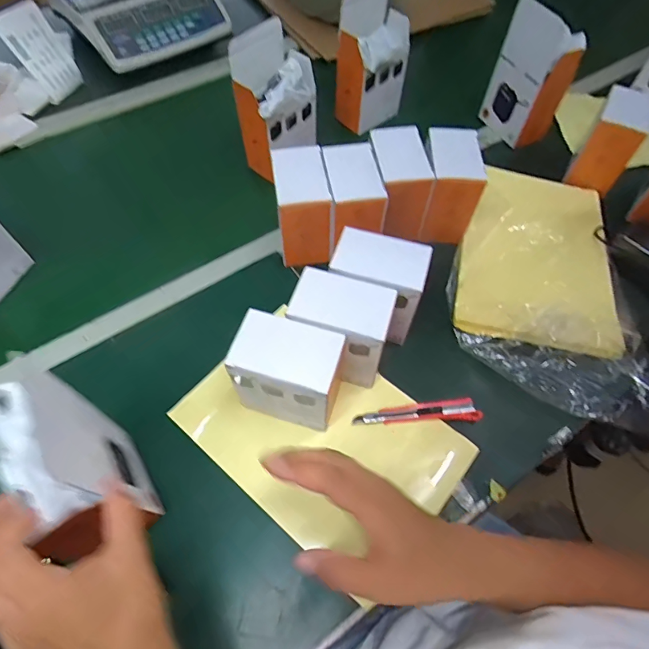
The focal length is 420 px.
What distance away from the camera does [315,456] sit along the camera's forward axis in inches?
12.42

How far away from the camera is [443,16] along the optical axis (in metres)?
1.109

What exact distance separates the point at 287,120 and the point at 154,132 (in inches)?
11.81

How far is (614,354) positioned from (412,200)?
0.989 feet

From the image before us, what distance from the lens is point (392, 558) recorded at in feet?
0.921

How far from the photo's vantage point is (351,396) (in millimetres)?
475

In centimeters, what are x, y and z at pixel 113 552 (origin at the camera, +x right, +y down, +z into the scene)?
(-13.9, 15.1, 27.6)

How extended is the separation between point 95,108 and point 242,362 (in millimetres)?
648

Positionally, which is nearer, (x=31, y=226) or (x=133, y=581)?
(x=133, y=581)

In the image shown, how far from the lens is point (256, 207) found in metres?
0.785

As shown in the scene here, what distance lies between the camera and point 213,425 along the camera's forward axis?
458 mm

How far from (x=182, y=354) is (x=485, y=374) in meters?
0.387

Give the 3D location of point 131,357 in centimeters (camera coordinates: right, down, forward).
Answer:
(-24.2, 4.2, 52.5)

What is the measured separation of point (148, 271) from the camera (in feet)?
2.720

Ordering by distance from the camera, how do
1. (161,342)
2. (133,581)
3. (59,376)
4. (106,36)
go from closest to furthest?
(133,581) → (59,376) → (161,342) → (106,36)

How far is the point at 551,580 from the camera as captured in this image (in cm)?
31.3

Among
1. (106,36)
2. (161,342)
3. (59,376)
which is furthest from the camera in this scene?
(106,36)

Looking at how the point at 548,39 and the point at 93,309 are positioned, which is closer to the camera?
the point at 548,39

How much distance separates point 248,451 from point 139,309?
23.8 cm

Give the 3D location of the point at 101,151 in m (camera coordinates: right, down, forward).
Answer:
(-0.402, -0.311, 0.753)

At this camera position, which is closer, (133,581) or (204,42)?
(133,581)

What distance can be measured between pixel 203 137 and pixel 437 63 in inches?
37.28

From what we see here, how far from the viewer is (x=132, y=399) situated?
52.5 centimetres
